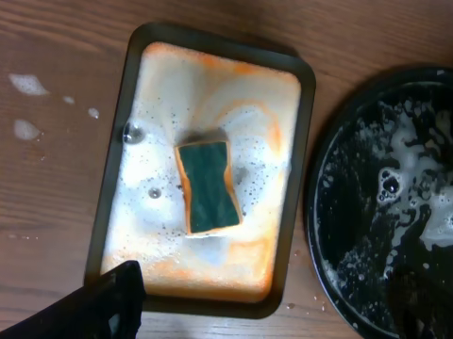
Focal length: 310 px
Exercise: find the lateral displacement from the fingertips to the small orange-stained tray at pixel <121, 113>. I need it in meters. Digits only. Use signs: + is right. -0.14
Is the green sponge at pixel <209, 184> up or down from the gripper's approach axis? down
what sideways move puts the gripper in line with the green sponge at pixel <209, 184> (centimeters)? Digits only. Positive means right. -5
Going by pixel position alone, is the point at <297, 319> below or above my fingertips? below
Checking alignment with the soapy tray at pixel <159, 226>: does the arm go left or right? left
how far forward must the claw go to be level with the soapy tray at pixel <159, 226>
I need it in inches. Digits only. 7
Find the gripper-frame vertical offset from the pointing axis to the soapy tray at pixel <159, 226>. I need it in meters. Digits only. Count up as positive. -0.12
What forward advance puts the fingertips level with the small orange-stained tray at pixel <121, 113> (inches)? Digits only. 9
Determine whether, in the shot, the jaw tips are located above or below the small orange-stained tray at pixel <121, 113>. below
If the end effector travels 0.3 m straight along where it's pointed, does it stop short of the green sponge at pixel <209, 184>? nope
